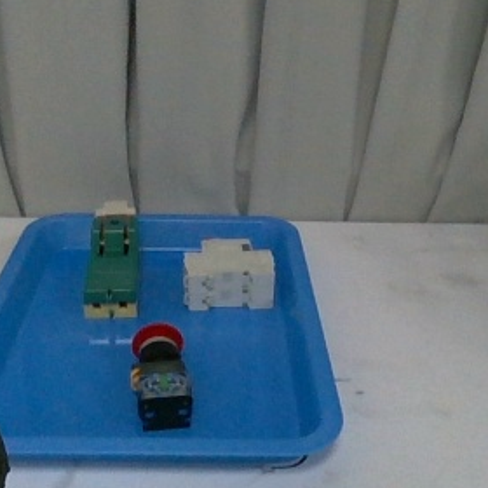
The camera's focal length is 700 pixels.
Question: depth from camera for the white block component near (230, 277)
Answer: 59.9 cm

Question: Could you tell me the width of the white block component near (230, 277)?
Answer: 7.8 cm

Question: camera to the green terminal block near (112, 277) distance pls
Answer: 58.9 cm

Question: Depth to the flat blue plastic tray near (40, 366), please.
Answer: 53.3 cm

